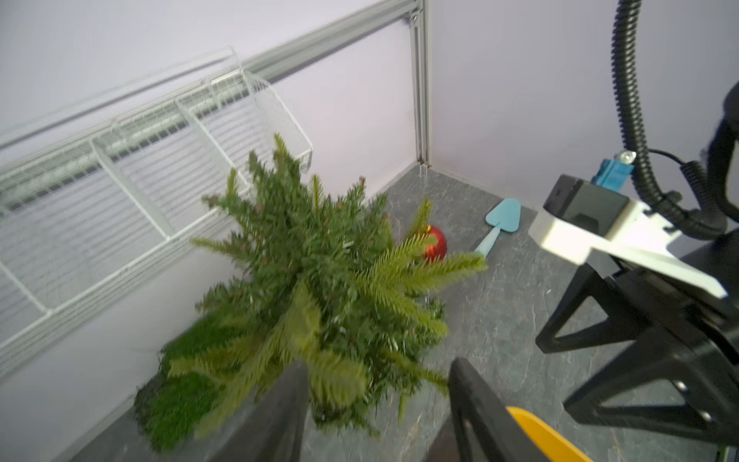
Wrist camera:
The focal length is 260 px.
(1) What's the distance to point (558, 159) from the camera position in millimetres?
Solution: Close to 565 millimetres.
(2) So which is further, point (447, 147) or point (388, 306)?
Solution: Point (447, 147).
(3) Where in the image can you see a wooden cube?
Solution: I can't tell, because I don't see any wooden cube.
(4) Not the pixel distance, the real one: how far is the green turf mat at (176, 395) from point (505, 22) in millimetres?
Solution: Around 894 millimetres, point to point.
